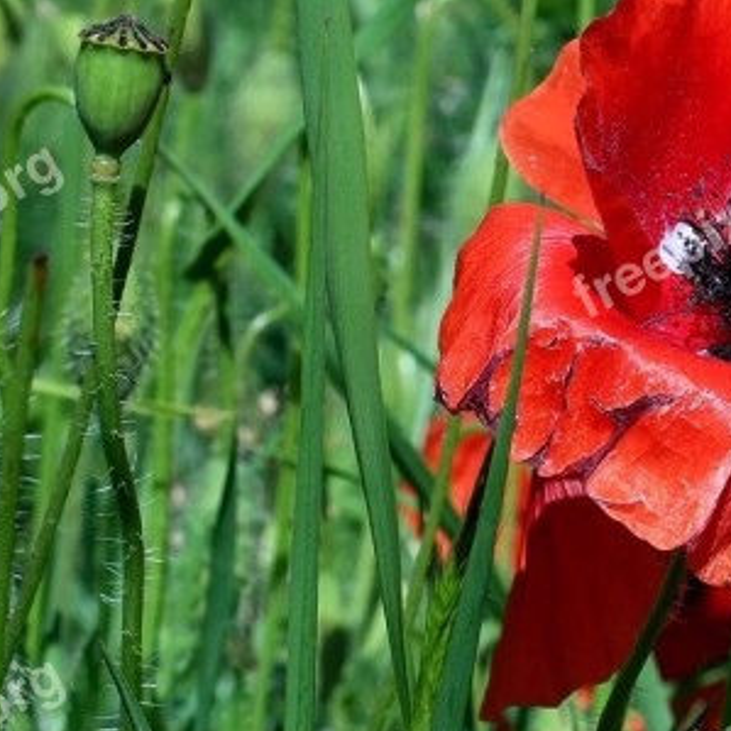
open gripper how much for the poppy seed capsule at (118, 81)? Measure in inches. The poppy seed capsule at (118, 81): about 0.3 inches.
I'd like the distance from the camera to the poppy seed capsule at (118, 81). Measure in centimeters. 35.3 centimeters, roughly.
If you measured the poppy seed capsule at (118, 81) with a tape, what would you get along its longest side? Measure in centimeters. Approximately 1.3 centimeters.
